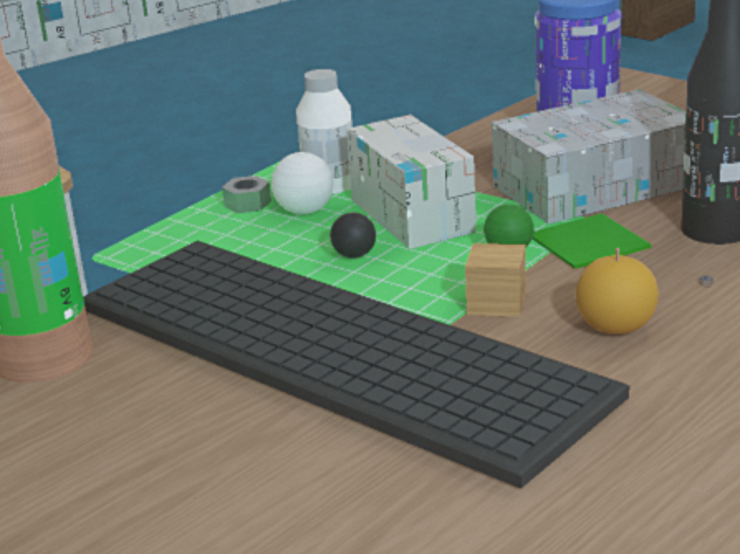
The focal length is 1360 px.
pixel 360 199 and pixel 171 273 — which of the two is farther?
pixel 360 199

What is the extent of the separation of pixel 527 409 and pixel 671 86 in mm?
711

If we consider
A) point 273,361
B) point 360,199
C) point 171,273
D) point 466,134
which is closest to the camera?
point 273,361

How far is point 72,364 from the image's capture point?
1027mm

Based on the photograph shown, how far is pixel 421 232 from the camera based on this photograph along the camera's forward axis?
3.859 ft

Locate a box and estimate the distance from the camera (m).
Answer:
[590,154], 1.194 m

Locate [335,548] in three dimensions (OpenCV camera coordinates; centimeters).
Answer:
(-2.1, 16.3, 81.6)

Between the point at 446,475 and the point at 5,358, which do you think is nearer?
the point at 446,475

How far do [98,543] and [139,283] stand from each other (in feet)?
1.054

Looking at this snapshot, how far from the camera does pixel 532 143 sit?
120.6 centimetres

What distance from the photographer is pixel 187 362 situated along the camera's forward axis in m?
1.029

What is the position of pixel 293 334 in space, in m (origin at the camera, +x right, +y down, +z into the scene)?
(-0.057, 0.043, 1.022)

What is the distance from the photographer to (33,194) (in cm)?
96.2

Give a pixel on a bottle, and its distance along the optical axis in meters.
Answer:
(722, 116), 1.097 meters

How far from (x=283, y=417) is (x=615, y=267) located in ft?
0.876

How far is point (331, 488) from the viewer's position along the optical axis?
0.871 metres

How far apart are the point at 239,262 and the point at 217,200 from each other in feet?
0.583

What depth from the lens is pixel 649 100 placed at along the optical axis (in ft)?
4.214

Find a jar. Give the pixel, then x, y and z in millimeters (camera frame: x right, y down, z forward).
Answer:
(576, 45), at (196, -220, 1293)

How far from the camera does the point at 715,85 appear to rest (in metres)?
1.089
